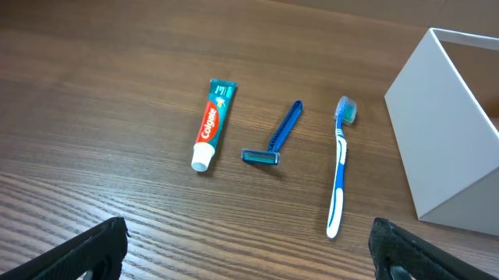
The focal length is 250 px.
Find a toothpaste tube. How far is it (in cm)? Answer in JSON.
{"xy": [222, 89], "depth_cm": 32.1}
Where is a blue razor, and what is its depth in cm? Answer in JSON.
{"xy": [267, 158], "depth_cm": 25.8}
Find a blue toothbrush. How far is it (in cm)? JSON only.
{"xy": [345, 113], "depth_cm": 31.4}
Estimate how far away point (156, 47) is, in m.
0.39
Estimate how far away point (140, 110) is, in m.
0.30
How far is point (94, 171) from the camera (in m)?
0.24
